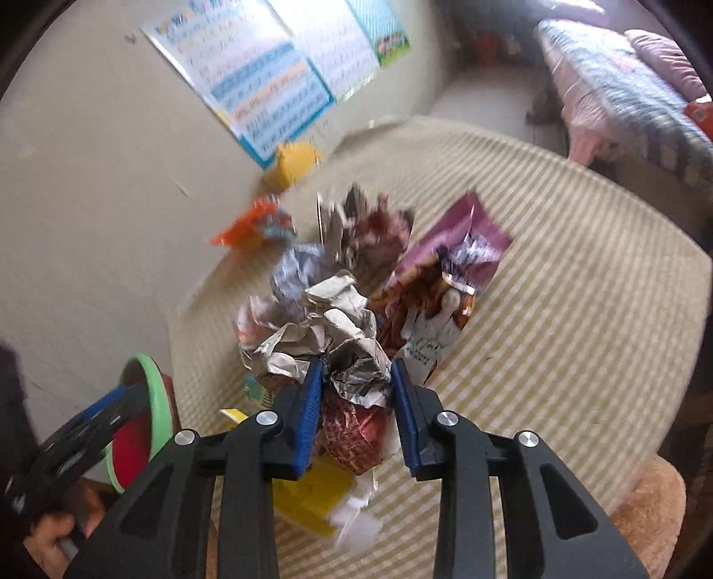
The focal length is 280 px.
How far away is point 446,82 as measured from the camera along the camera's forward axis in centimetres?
133.6

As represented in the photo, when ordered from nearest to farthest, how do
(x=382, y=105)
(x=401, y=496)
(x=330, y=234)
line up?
1. (x=401, y=496)
2. (x=330, y=234)
3. (x=382, y=105)

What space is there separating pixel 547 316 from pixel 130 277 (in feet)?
2.320

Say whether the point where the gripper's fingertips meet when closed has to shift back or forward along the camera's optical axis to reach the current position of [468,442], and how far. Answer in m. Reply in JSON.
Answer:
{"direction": "back", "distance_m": 0.064}

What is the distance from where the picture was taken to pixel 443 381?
0.580ft

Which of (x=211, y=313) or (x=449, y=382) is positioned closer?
(x=449, y=382)

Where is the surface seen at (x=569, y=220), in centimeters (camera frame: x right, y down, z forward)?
(19.0, -7.1, 18.3)

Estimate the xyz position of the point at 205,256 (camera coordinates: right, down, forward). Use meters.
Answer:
(-0.376, -0.110, 0.603)

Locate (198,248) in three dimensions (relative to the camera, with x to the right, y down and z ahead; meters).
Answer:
(-0.386, -0.127, 0.581)

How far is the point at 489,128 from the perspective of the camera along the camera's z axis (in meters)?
0.976

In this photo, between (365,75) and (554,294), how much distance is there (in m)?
1.117

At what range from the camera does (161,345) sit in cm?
54.8

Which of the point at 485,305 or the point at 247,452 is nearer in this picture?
the point at 247,452

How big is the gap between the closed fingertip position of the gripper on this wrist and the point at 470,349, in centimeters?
9.3

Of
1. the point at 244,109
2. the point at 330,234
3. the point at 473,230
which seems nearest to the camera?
the point at 473,230

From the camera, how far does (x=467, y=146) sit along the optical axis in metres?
0.283

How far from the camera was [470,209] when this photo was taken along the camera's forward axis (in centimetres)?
18.9

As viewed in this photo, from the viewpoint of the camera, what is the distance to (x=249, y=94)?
1.760 ft

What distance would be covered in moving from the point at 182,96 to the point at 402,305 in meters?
0.686

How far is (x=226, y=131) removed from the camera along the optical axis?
0.535m

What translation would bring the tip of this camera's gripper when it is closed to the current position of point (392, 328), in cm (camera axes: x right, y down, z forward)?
(2.2, -1.8, 5.0)

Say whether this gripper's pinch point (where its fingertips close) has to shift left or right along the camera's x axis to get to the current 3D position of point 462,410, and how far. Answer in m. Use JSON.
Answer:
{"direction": "right", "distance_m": 0.069}

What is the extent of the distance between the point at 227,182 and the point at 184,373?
0.495 m

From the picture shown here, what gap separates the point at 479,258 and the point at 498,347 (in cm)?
6.3

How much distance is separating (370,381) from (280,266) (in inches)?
5.73

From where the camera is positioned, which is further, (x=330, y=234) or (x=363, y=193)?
(x=363, y=193)

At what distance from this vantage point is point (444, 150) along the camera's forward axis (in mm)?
295
